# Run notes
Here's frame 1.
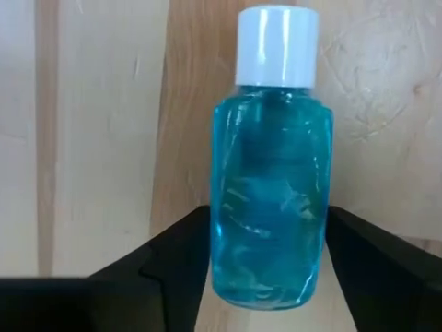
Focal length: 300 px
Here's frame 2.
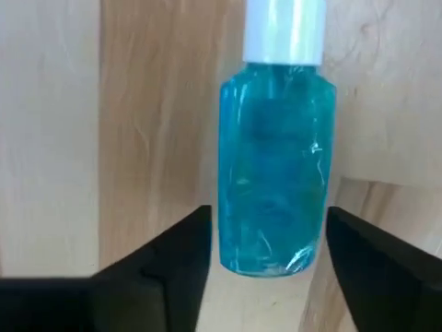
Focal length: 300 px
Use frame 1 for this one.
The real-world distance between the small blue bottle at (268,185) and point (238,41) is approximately 38 mm.
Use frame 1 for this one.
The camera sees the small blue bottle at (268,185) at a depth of 78 mm.
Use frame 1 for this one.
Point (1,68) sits 96 mm from the camera.
